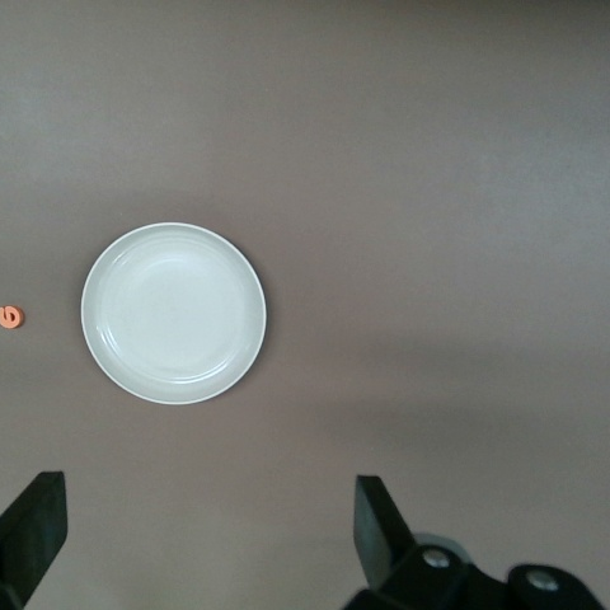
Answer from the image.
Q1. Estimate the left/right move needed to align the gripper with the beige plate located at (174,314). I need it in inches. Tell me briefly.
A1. 2.6 inches to the left, more or less.

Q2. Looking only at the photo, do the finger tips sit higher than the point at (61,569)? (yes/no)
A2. Yes.

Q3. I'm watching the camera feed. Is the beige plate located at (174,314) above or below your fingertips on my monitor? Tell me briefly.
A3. The beige plate located at (174,314) appears above the fingertips in the image.

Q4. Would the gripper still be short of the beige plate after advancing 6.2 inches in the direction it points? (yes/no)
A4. yes

